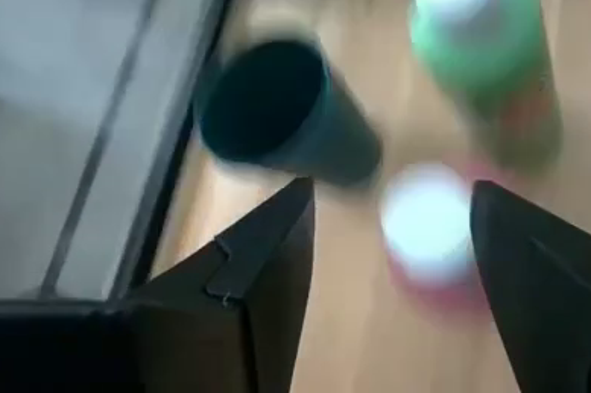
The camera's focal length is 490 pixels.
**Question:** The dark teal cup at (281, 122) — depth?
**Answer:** Approximately 31.6 cm.

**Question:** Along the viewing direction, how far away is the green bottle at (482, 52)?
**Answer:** The camera is 17.5 cm from the green bottle at (482, 52).

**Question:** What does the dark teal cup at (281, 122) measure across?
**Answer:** About 9.5 cm across.

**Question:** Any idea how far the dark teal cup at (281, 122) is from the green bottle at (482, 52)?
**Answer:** My estimate is 16.9 cm.

